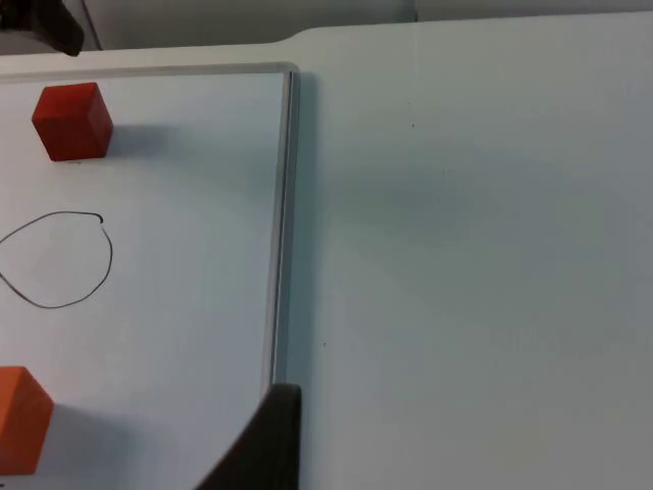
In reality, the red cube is 68 millimetres wide.
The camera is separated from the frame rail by 513 millimetres.
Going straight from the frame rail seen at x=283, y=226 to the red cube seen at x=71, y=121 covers 211 millimetres.
